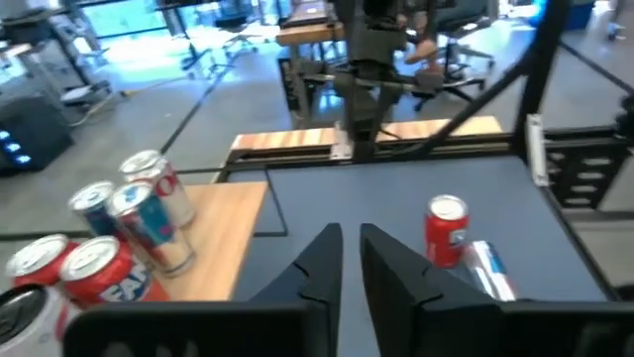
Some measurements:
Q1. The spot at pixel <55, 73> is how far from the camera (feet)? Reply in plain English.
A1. The camera sees the spot at pixel <55, 73> at a depth of 11.9 feet.

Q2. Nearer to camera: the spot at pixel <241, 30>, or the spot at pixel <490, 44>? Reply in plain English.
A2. Of the spot at pixel <241, 30> and the spot at pixel <490, 44>, the lower depth value goes to the spot at pixel <490, 44>.

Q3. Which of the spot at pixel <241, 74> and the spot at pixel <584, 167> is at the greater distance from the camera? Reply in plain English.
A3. Between the spot at pixel <241, 74> and the spot at pixel <584, 167>, the greater distance from the camera belongs to the spot at pixel <241, 74>.

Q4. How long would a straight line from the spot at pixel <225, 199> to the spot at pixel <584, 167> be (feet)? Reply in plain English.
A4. Straight-line distance, the spot at pixel <225, 199> to the spot at pixel <584, 167>: 2.6 feet.

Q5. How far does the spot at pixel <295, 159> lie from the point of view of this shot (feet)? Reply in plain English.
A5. The spot at pixel <295, 159> lies at roughly 2.8 feet from the camera.

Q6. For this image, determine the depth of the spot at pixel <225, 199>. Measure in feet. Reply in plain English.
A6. From the viewpoint of this photo, the spot at pixel <225, 199> is 1.8 feet away.

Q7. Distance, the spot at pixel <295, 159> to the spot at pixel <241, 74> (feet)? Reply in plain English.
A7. The direct distance between the spot at pixel <295, 159> and the spot at pixel <241, 74> works out to 10.8 feet.

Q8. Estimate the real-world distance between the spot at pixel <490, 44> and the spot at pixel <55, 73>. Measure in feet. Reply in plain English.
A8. The spot at pixel <55, 73> lies at a distance from the spot at pixel <490, 44> of about 15.6 feet.

